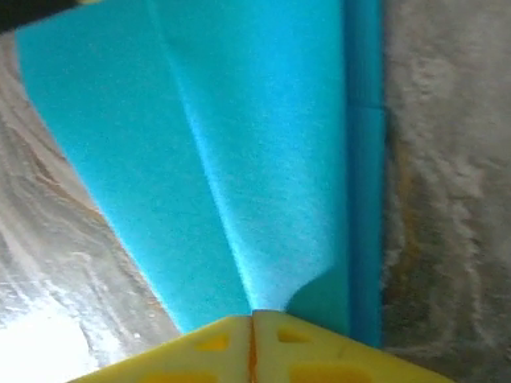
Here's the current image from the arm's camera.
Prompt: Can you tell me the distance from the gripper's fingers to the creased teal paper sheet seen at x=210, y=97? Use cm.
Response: 4.5 centimeters

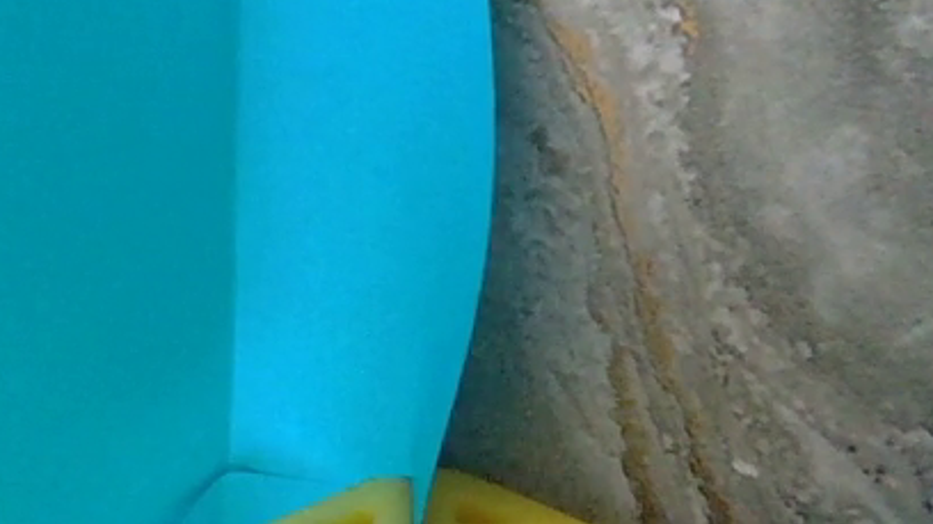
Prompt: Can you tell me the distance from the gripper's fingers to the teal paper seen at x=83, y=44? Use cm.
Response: 5.8 centimeters

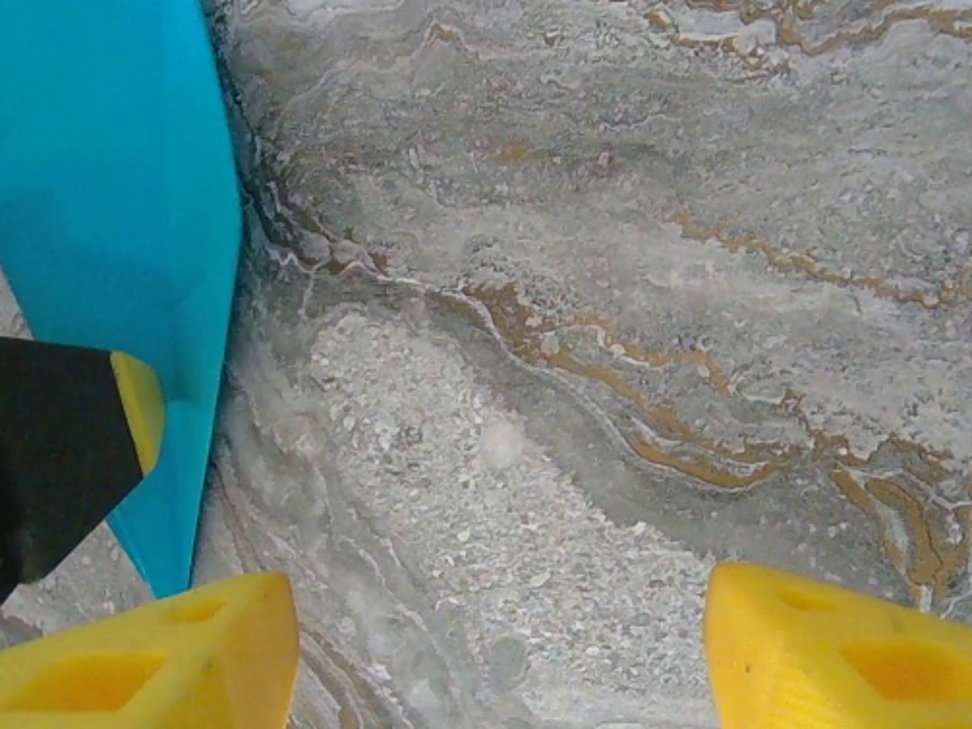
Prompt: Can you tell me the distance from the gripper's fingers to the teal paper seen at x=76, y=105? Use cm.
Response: 22.8 centimeters

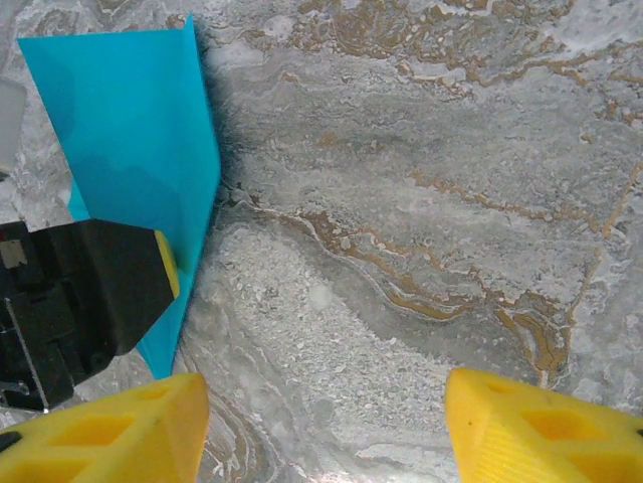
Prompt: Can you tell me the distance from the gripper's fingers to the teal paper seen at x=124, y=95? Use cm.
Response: 20.7 centimeters

